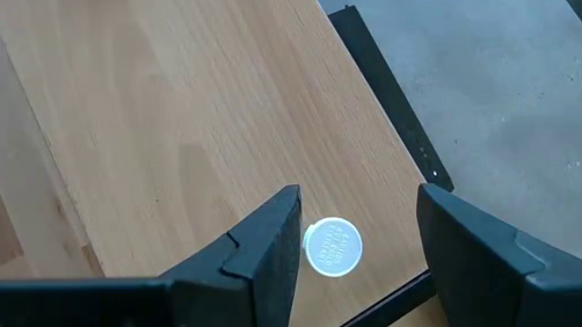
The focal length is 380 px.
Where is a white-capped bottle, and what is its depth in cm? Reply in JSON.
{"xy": [330, 247], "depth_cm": 17.0}
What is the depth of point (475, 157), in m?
1.28
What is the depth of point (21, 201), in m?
0.35
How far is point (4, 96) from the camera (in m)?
0.37
